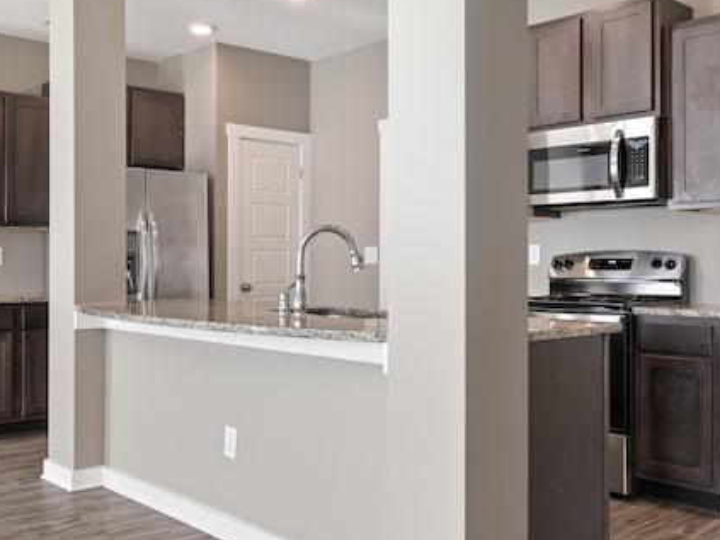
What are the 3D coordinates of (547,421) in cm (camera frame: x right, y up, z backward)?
(56, -45, -256)

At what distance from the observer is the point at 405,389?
7.63ft

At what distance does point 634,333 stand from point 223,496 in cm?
200

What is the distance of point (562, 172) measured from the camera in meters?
4.43

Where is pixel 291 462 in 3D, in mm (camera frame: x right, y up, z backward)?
(-239, -673, -2935)

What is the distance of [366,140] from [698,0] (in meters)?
2.49

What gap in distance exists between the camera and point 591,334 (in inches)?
106

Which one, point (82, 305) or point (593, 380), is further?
point (82, 305)

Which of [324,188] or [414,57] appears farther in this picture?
[324,188]

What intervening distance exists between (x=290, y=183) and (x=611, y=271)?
2.78 m

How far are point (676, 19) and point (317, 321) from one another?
2.51 meters

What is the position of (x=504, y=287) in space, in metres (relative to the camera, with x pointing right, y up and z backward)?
(0.39, -0.05, -2.30)

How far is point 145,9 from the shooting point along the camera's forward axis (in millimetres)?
5062

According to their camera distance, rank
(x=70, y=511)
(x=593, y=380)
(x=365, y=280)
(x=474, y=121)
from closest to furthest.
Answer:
(x=474, y=121), (x=593, y=380), (x=70, y=511), (x=365, y=280)

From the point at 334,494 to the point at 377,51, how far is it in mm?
4008

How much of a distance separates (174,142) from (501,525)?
4433mm

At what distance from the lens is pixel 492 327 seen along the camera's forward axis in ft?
7.41

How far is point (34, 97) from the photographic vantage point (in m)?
5.31

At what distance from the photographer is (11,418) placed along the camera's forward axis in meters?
4.97

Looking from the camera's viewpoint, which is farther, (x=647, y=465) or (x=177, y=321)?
(x=647, y=465)

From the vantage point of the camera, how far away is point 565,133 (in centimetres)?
438

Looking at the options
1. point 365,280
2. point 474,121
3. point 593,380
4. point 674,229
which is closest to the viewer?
point 474,121

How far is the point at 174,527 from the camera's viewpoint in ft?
10.9
